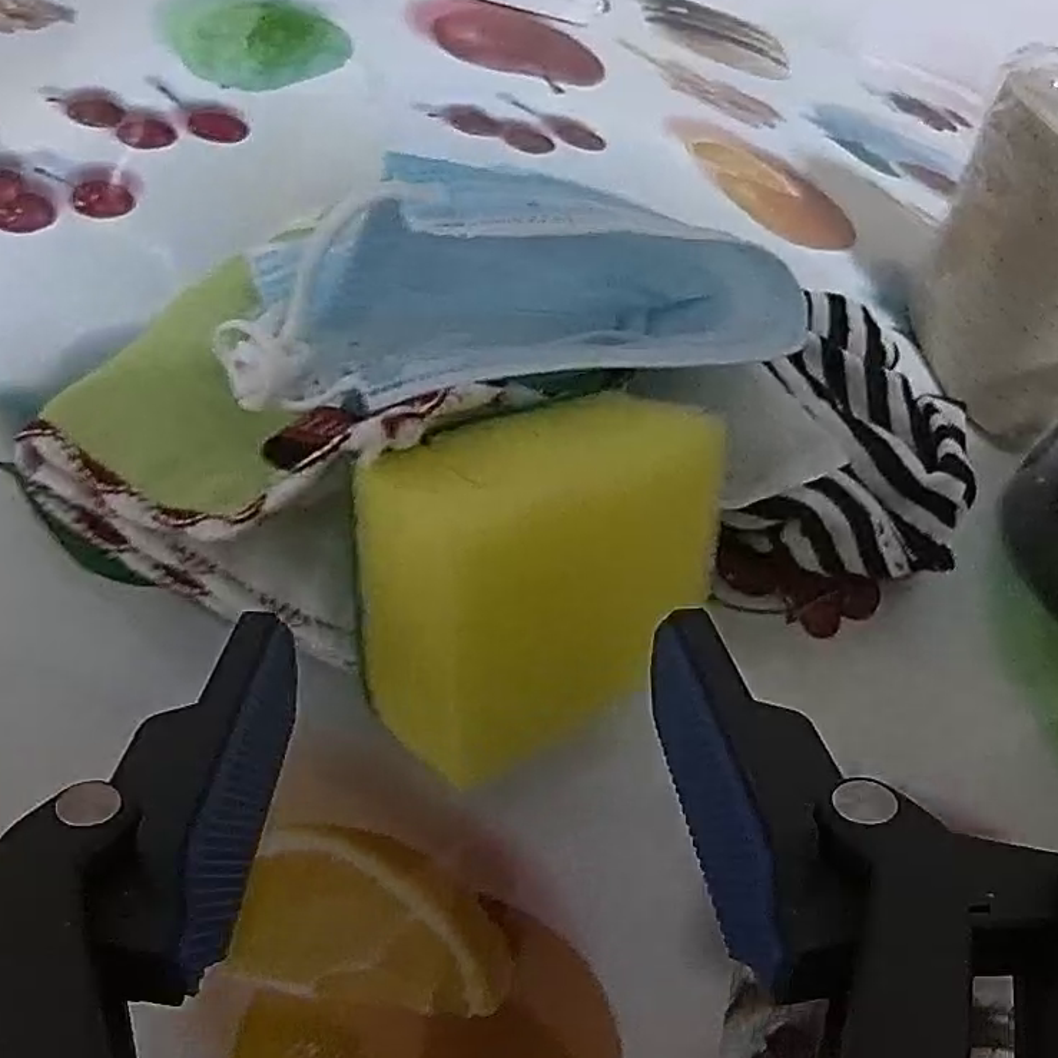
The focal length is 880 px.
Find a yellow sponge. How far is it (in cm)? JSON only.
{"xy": [530, 553], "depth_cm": 12.0}
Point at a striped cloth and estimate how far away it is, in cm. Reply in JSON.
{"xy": [881, 520], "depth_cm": 18.0}
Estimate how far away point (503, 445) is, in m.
0.132
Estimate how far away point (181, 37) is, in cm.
31.8
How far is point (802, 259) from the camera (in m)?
0.314
